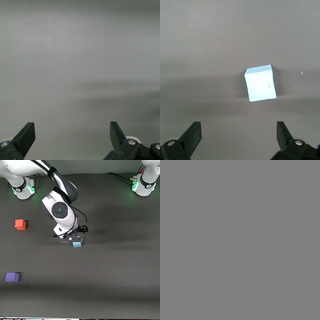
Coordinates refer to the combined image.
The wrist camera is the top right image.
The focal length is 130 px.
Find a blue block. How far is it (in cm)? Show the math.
Pixel: (260, 83)
Opposite edges: (246, 85), (273, 81)
Size in the image = √((273 − 246)² + (85 − 81)²) = 27 px
Actual size ≈ 5.6 cm
Depth = focal length × actual size ÷ size in the image = 130 × 5.6 ÷ 27 = 27.0 cm
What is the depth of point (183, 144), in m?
0.112
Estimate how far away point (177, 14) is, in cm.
29.8
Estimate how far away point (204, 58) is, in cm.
32.1
